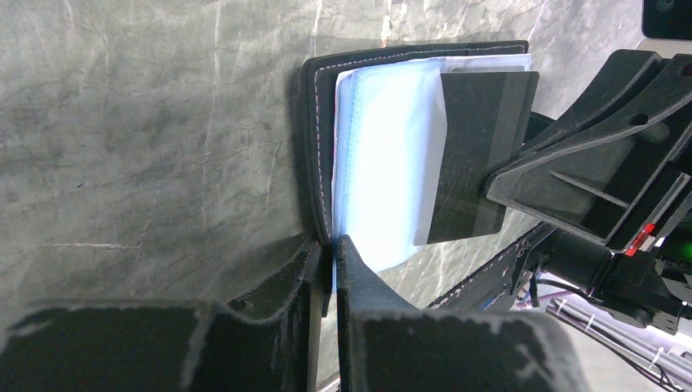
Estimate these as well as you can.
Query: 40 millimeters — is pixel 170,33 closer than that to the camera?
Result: Nope
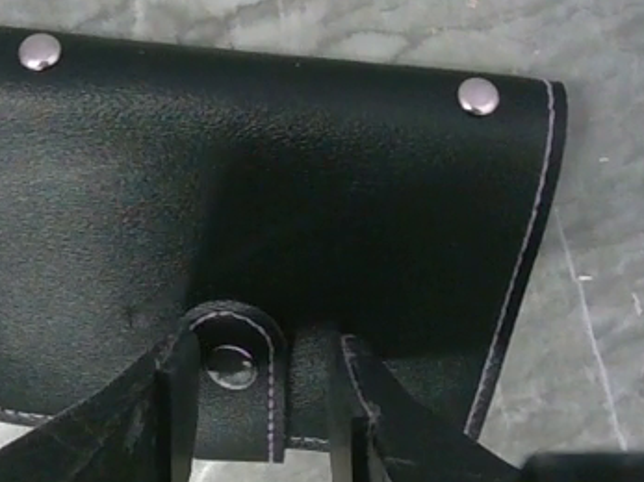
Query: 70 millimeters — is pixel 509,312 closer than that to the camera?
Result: Nope
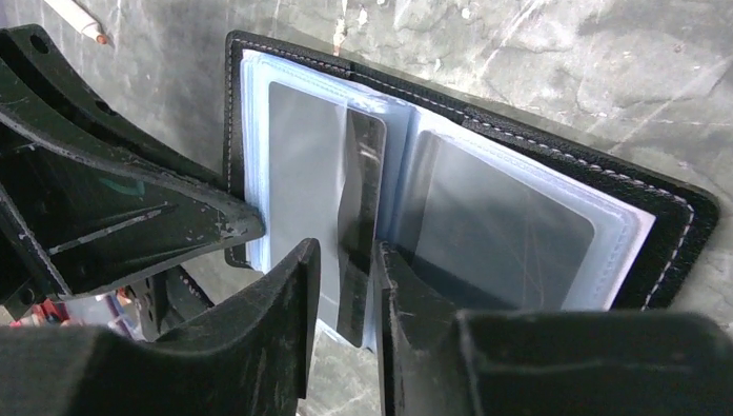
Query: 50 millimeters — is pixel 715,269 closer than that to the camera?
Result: Nope
